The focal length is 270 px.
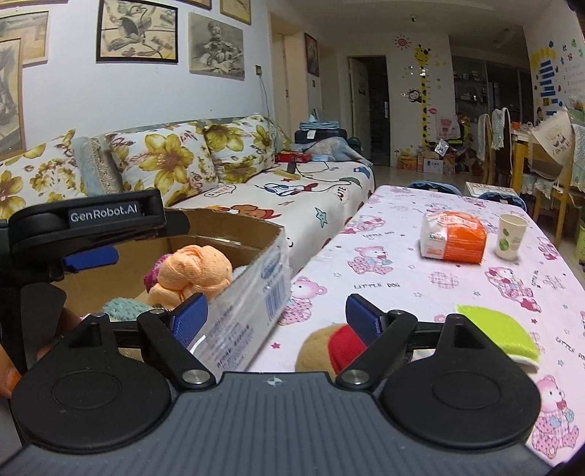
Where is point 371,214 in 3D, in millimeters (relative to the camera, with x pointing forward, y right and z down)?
(628, 230, -39)

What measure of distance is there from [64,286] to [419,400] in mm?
292

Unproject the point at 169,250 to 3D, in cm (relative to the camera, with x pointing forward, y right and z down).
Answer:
(33.7, -14.0, 2.6)

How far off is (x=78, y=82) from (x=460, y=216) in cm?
132.0

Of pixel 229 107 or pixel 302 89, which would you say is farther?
pixel 302 89

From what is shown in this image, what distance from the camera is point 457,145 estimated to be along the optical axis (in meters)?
3.090

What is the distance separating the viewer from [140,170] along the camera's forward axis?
2.783 ft

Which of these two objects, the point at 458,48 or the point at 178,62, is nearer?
the point at 178,62

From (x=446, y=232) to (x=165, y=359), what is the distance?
1.442 ft

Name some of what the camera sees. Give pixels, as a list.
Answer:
- green cloth (501,335)

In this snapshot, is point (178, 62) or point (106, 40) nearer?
point (106, 40)

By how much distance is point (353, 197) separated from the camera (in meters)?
1.186

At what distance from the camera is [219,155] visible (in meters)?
1.282

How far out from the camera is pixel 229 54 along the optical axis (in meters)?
1.522

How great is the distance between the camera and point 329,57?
3.293 meters

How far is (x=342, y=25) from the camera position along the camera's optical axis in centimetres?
286.2

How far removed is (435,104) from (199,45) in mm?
3356

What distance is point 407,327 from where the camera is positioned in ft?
0.255
